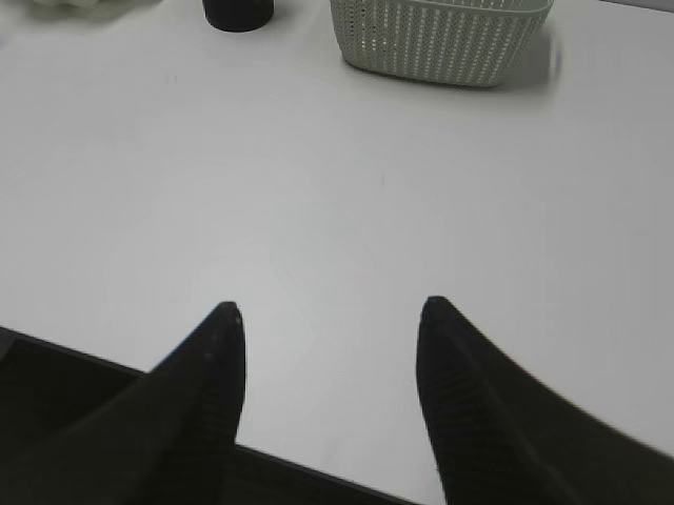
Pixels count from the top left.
What distance along the pointing axis separates the jaws from the basket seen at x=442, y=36 (inches)? Round it.
Answer: 15in.
What lateral offset do the fingertips have to make up to be aligned with the basket (inches)? Round it.
Answer: Right: 4in.
To have my jaws aim straight at the basket, which way in my camera view: up or down?
Answer: Up.
